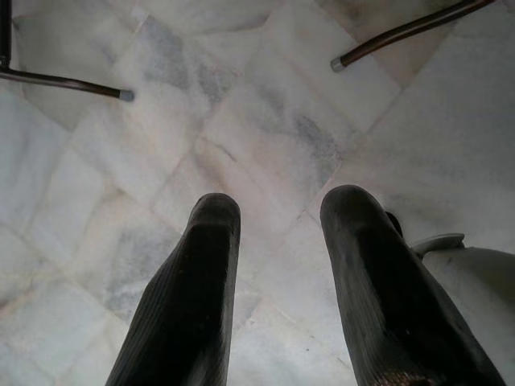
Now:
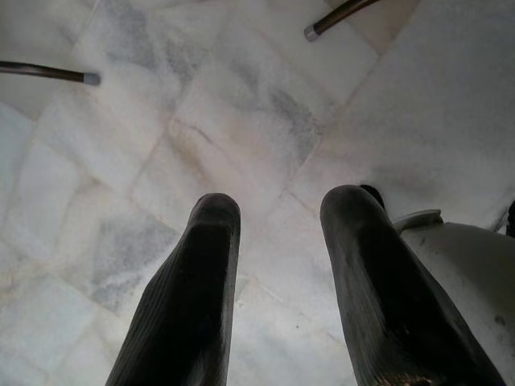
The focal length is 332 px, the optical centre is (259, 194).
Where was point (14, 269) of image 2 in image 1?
[34, 272]
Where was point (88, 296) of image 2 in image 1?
[102, 303]
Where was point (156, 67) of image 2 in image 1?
[188, 88]
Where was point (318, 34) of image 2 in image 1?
[344, 65]
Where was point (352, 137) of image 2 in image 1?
[372, 164]
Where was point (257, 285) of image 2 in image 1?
[270, 304]
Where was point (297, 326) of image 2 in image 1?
[307, 349]
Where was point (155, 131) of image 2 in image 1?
[182, 147]
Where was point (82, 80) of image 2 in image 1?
[118, 95]
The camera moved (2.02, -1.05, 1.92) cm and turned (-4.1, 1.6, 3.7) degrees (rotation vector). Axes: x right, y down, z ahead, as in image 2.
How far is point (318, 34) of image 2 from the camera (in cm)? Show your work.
Match in image 1: (344, 65)
Lens distortion: small
Corrected for the turn = (344, 65) rotated by (4.1, -1.6, -3.7) degrees = (327, 33)
Parallax in x = 327 - 318 = 9 px, too small to triangulate
Depth ~ 59.5 cm
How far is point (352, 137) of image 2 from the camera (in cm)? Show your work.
Match in image 1: (372, 164)
Lens distortion: small
Corrected for the turn = (372, 164) rotated by (4.1, -1.6, -3.7) degrees = (360, 133)
Parallax in x = 360 - 352 = 8 px, too small to triangulate
Depth ~ 61.7 cm
